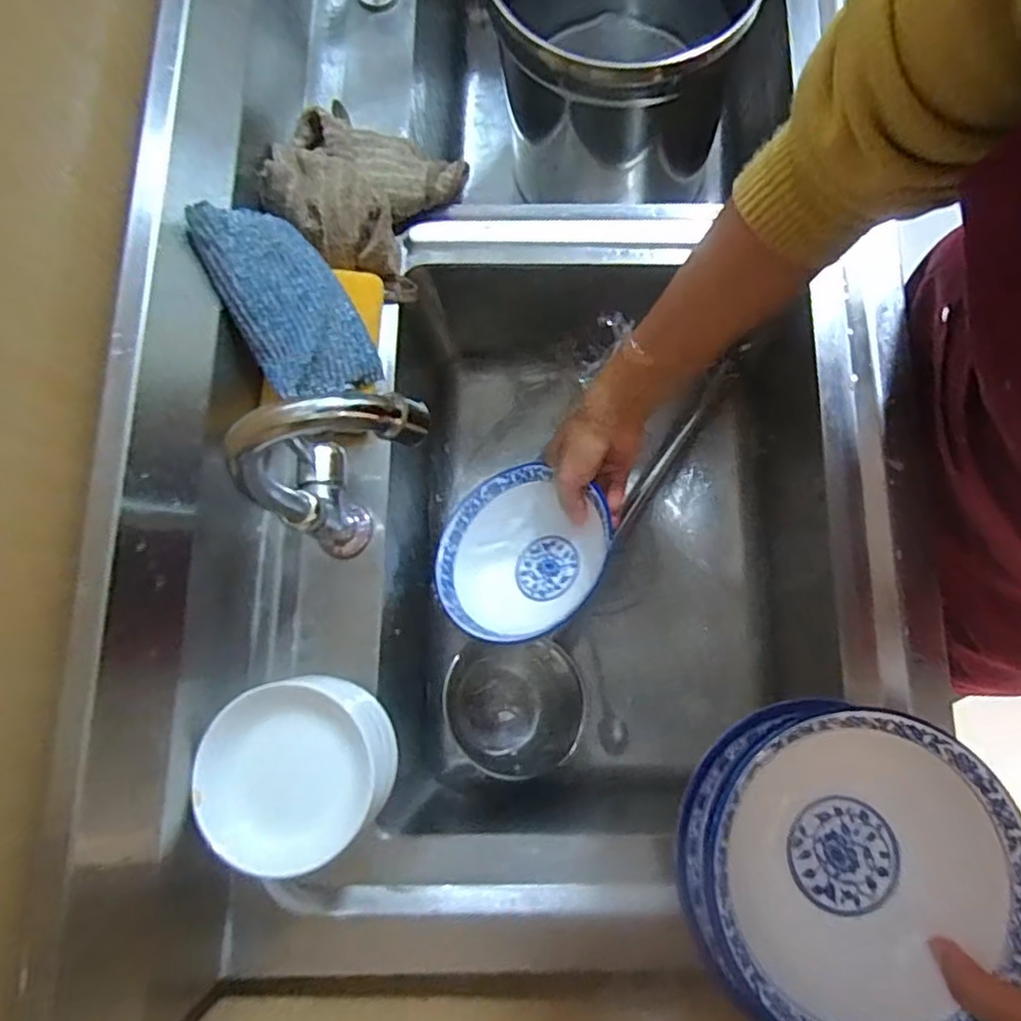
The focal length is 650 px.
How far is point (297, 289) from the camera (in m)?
0.400
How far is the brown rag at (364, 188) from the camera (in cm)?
47.0
